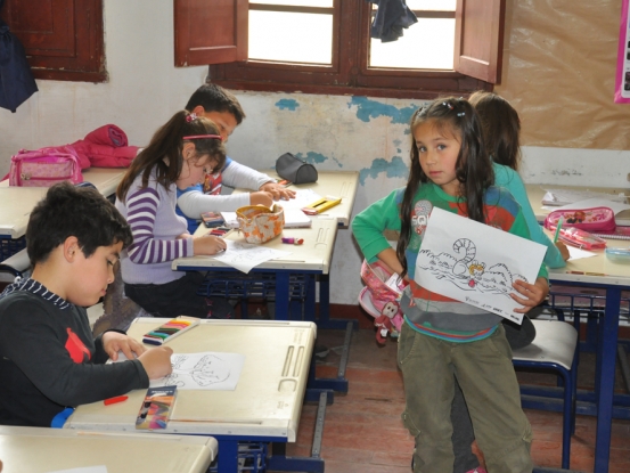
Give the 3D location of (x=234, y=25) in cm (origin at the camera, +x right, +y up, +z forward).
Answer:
(-39, 102, 409)

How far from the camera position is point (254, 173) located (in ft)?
12.2

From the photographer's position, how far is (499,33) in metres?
3.38

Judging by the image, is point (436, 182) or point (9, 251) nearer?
point (436, 182)

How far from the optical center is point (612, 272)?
2670 millimetres

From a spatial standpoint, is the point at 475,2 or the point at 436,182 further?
the point at 475,2

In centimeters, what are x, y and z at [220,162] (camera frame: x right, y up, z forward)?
(-33, 26, 297)

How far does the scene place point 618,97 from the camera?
382 cm

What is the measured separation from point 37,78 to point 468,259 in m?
2.86

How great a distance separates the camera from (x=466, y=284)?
7.09 ft

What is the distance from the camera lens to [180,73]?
4.15 meters

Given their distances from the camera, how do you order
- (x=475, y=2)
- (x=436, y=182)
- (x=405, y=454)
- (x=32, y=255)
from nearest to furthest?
(x=32, y=255), (x=436, y=182), (x=405, y=454), (x=475, y=2)

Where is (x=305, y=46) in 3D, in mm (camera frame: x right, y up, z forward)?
(-45, 945, 4219)

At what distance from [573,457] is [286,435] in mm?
1809

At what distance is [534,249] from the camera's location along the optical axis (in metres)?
2.08

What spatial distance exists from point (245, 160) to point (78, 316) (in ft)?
7.90

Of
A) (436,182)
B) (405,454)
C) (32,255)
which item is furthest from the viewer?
(405,454)

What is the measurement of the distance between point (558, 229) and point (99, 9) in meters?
2.46

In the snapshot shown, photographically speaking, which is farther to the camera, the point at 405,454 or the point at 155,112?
the point at 155,112

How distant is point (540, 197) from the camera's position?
12.0 ft

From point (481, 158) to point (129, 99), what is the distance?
8.07 feet

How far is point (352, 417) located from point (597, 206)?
1257mm

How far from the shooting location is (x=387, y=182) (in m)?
4.18
